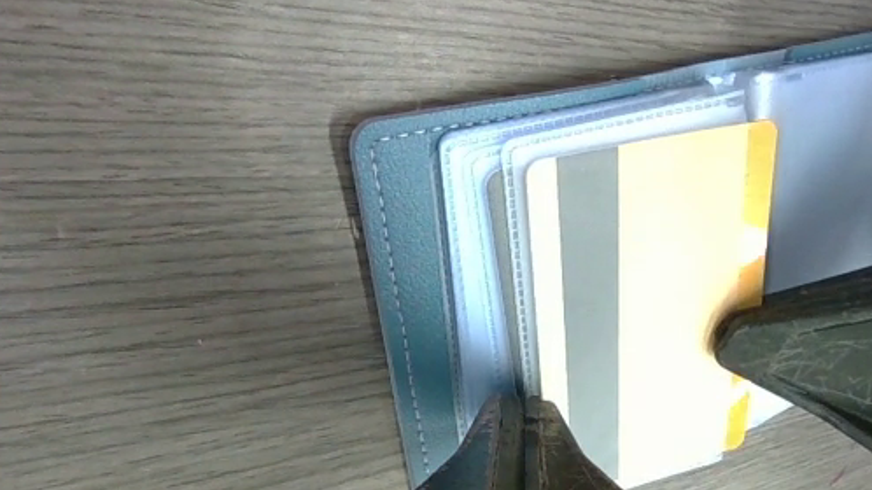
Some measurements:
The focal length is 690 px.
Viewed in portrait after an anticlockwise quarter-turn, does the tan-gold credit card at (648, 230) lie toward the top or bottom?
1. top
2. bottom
1.
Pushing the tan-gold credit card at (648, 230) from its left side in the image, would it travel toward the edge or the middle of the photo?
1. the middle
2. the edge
2.
